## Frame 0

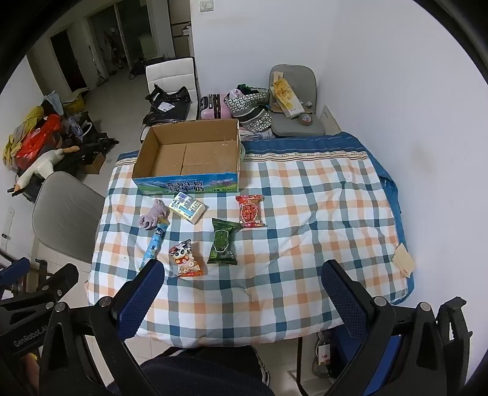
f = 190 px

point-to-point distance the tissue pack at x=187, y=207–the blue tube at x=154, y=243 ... 6 inches
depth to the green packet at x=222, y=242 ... 19 inches
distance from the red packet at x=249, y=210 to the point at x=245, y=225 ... 2 inches
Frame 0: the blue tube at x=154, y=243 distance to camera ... 19 inches
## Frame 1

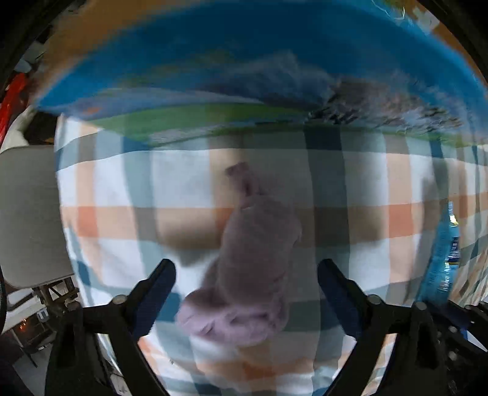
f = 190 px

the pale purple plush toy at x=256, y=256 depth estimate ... 4 inches
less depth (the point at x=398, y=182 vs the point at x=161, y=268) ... the point at x=161, y=268
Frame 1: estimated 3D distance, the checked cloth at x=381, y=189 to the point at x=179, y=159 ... 6 inches
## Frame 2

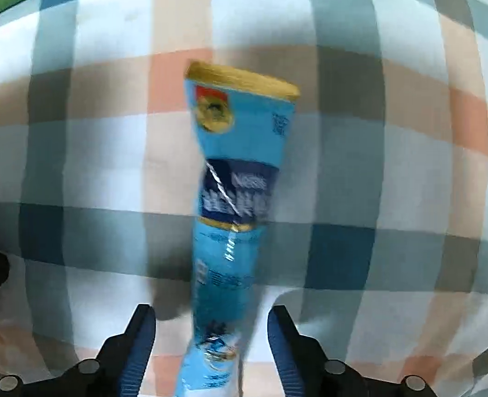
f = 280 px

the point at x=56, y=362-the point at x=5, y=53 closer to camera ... the point at x=5, y=53
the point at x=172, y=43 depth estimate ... 4 inches
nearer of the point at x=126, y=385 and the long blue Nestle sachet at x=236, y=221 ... the point at x=126, y=385
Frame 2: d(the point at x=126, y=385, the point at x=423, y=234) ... 5 inches
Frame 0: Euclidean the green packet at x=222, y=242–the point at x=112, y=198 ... 18 inches
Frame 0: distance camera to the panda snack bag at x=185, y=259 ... 18 inches
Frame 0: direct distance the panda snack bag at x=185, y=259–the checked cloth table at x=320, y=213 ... 17 inches
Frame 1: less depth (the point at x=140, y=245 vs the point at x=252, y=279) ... the point at x=252, y=279
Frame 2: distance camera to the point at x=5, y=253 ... 5 inches
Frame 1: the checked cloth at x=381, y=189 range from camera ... 5 inches
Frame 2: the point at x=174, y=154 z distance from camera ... 4 inches
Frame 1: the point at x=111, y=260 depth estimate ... 5 inches
